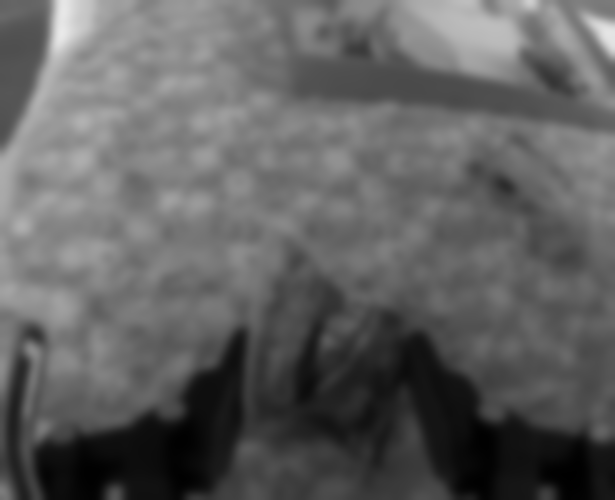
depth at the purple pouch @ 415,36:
18cm
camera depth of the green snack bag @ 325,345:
10cm
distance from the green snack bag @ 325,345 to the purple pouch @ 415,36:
18cm
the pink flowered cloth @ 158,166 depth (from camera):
16cm
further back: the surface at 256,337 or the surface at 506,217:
the surface at 506,217
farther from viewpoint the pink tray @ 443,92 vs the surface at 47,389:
the pink tray @ 443,92
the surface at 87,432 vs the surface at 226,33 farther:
the surface at 226,33
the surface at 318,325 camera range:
11cm
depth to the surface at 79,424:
11cm
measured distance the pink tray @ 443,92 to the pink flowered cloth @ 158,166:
15cm
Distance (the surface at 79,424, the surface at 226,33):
21cm
